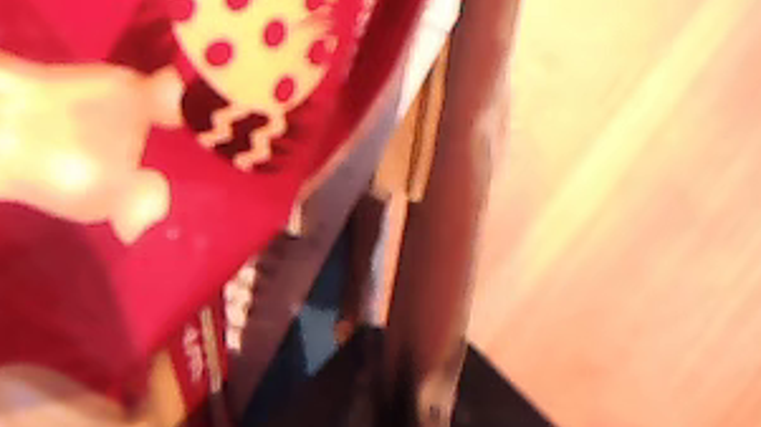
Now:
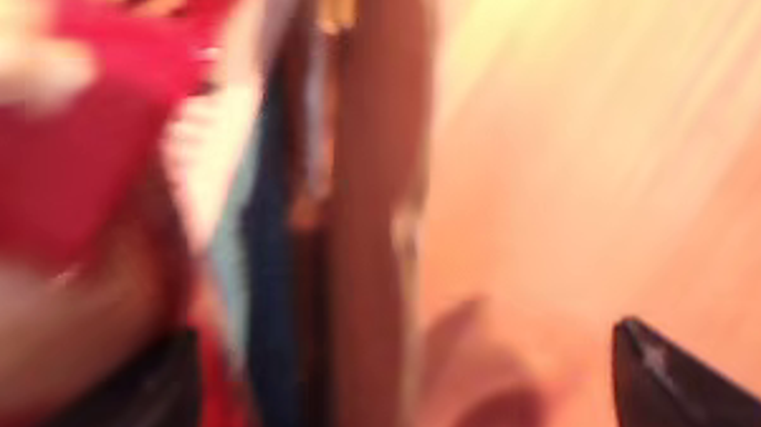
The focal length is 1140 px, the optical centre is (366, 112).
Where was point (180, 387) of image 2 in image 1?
on the gripper
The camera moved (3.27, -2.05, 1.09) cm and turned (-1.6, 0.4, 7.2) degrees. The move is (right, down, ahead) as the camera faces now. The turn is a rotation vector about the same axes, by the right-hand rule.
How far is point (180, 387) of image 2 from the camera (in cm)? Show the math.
In image 1: it moves with the camera, so can't triangulate
Depth by eye ≈ 11.9 cm
